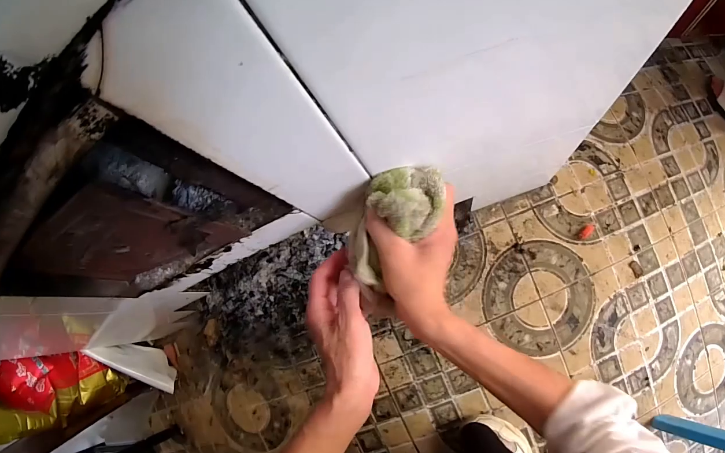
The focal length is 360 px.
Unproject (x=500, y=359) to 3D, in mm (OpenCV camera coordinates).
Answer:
(115, 114, 273)

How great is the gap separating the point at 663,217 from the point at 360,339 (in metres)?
0.61

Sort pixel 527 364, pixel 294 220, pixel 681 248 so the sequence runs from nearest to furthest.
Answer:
pixel 527 364
pixel 294 220
pixel 681 248

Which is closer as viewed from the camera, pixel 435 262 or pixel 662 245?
pixel 435 262

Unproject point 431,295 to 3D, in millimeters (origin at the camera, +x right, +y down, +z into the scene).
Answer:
(58, 59, 294)

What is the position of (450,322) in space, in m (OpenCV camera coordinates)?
(0.073, 0.082, 0.290)

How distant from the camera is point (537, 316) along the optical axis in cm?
52.7

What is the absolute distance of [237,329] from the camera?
658 millimetres

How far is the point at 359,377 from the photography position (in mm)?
285

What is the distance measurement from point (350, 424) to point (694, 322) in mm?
658

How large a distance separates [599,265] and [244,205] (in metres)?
0.56

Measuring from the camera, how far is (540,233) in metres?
0.55

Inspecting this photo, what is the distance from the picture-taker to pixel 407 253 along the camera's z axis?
297 millimetres

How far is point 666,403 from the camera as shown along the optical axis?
42.3cm

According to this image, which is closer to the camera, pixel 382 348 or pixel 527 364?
pixel 527 364

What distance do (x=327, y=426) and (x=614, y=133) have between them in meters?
0.69

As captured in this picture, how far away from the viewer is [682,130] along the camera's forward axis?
506 millimetres

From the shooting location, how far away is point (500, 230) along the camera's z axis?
22.41 inches

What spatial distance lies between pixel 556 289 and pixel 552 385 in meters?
0.32

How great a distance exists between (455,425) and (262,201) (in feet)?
1.57

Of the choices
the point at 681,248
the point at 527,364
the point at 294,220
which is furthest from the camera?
the point at 681,248

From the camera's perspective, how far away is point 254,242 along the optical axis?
36.0 cm

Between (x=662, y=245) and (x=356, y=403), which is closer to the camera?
(x=356, y=403)
